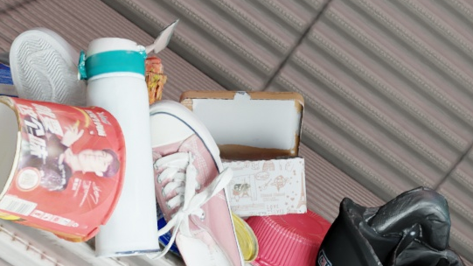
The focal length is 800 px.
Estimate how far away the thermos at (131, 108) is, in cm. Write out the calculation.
Opposite edges: (111, 37), (126, 255)
Real size across the view ≈ 22.5 cm
Apparent size = √((126 − 111)² + (255 − 37)²) = 219 px
Distance = focal length × real size / apparent size = 800 × 22.5 / 219 = 82.2 cm
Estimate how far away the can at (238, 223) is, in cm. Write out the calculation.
Opposite edges: (157, 228), (256, 237)
Real size across the view ≈ 12.5 cm
Apparent size = √((256 − 157)² + (237 − 228)²) = 99 px
Distance = focal length × real size / apparent size = 800 × 12.5 / 99 = 101.0 cm
